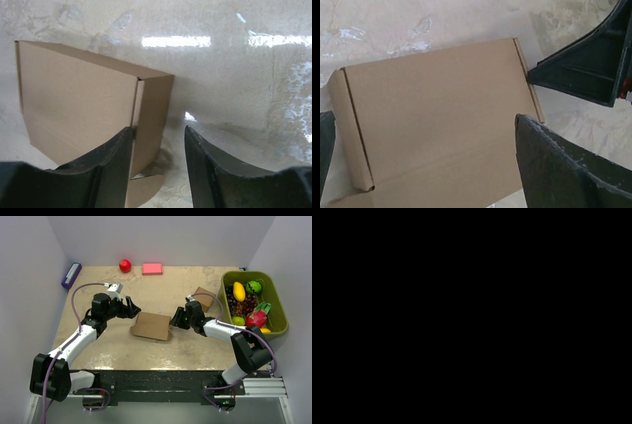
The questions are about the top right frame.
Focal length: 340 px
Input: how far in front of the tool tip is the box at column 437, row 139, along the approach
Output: 55 mm.
